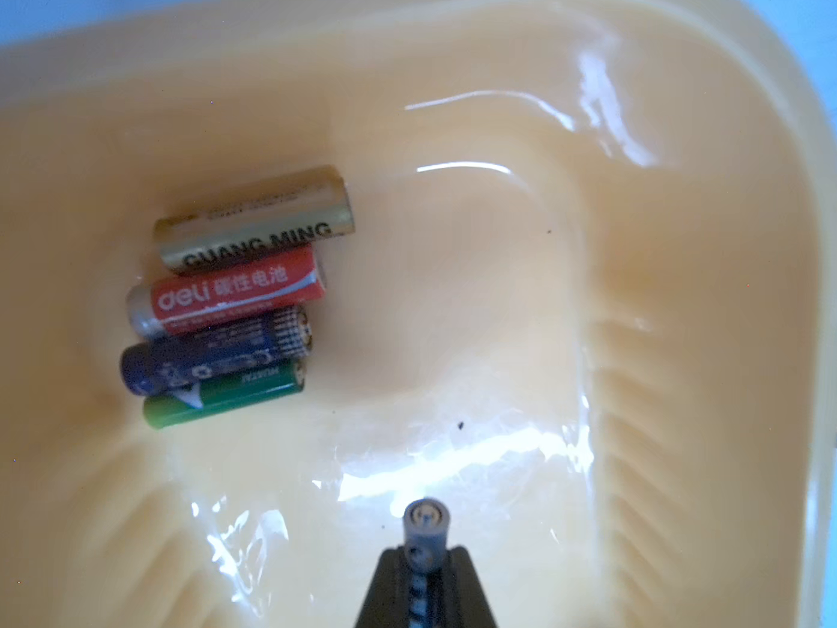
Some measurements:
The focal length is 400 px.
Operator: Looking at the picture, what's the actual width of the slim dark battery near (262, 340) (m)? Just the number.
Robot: 0.012
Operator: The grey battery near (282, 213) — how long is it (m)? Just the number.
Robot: 0.048
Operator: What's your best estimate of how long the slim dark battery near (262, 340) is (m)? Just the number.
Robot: 0.049
